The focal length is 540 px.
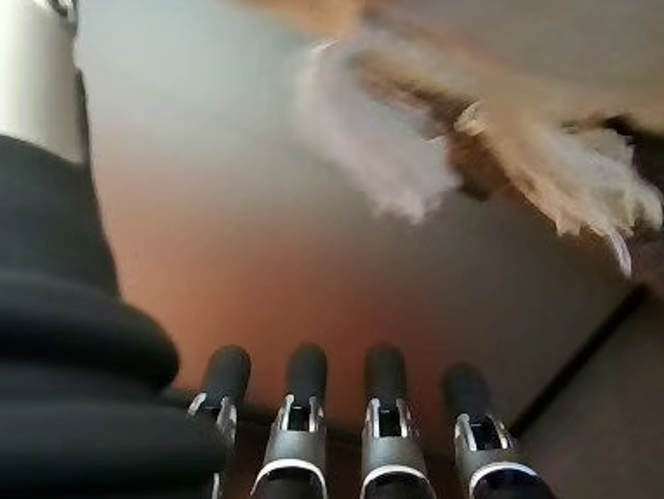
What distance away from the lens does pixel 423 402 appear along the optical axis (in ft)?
2.844

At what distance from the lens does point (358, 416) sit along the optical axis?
33.40 inches

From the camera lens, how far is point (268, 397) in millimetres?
800

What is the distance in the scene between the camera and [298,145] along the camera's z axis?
643mm

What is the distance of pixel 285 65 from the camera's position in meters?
0.601
